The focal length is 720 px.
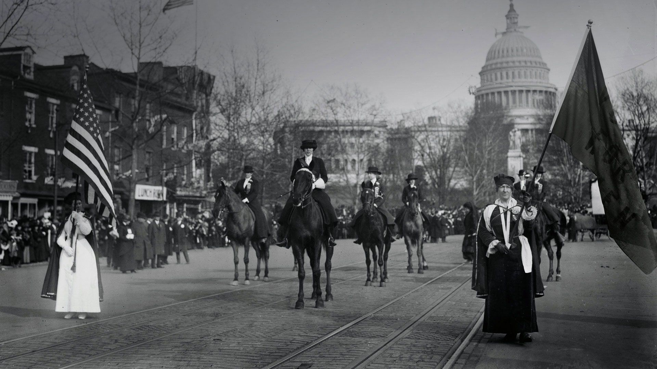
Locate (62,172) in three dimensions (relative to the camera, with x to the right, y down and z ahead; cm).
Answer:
(-1385, -65, 3731)

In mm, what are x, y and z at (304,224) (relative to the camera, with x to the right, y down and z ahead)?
(-414, 687, 12141)

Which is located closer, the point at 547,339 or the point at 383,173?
the point at 547,339

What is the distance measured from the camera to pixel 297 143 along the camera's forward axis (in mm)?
40469

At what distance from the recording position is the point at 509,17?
18.3m

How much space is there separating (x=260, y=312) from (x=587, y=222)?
28991mm

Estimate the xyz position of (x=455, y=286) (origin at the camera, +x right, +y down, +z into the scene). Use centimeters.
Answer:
(266, 213, 1498)

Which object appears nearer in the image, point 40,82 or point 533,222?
point 533,222

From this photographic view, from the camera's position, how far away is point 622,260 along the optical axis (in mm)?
21578

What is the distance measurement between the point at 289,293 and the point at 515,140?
4649 cm

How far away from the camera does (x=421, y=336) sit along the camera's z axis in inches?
352

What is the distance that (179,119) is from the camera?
104 ft

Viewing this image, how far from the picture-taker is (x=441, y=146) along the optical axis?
5341 cm

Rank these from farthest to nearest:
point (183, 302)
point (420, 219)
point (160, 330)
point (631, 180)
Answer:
point (420, 219), point (183, 302), point (160, 330), point (631, 180)

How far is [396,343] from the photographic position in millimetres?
8477

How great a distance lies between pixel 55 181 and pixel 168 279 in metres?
15.1

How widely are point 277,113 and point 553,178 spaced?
35575 millimetres

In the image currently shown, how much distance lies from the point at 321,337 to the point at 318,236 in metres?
3.45

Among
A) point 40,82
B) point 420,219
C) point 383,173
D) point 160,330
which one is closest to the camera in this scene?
point 160,330

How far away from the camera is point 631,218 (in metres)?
7.32

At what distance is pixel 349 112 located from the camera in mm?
48656

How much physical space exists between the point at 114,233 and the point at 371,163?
115ft

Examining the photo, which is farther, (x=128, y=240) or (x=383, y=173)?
(x=383, y=173)
